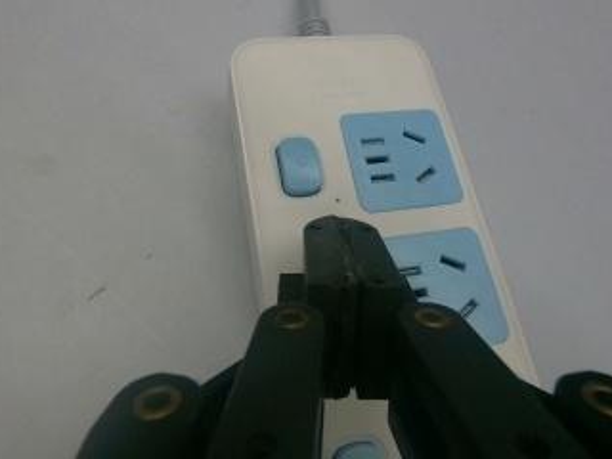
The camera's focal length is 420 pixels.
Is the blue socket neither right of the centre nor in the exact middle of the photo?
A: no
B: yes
A
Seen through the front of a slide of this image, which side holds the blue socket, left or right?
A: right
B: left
A
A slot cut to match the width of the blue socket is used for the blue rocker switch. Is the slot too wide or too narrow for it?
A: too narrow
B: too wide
B
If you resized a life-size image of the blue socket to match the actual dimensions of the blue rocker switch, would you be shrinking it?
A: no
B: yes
B
